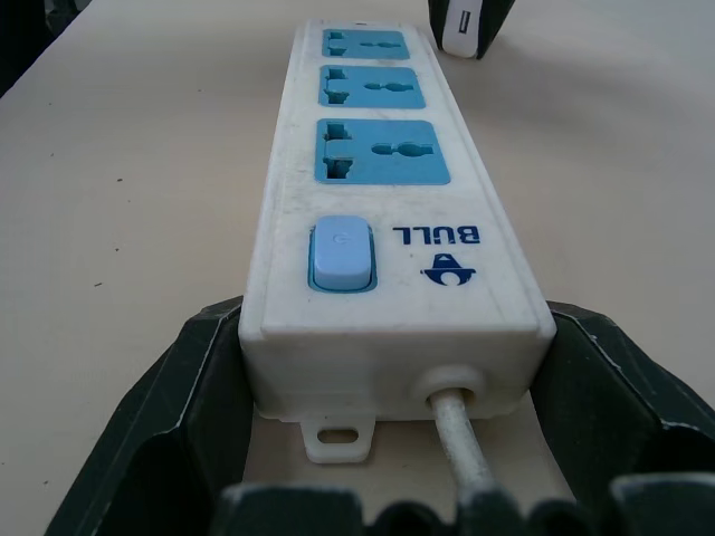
How far into the scene is the point at <341, 265>, counting from the camera (meters)? Reply in plain English.
Answer: Along the camera's viewing axis, the point at <341, 265> is 0.076 meters out.
What's the depth to the charger at <464, 28> (meters)? Reply in plain English.
Answer: The charger at <464, 28> has a depth from the camera of 0.218 meters.
How long would a straight line from the power strip at <380, 166> to the charger at <464, 28> be (meters)? Reply in plain English.
Answer: In the real scene, the power strip at <380, 166> and the charger at <464, 28> are separated by 0.157 meters, point to point.
Tell me the distance between the camera and the point at <508, 363>. (in meters) Reply in plain English.
Answer: The point at <508, 363> sits 0.078 meters from the camera.
What's the distance from my viewpoint to the power strip at <380, 166> (meters)? Reply in plain English.
Answer: Along the camera's viewing axis, the power strip at <380, 166> is 0.105 meters out.
Taking 0.06 meters as the threshold, is the point at <515, 399> beyond it from the camera? Answer yes or no.
Answer: yes
What is the depth value of the point at <323, 237> (meters)? Reply in plain English.
Answer: The point at <323, 237> appears at a camera distance of 0.081 meters.
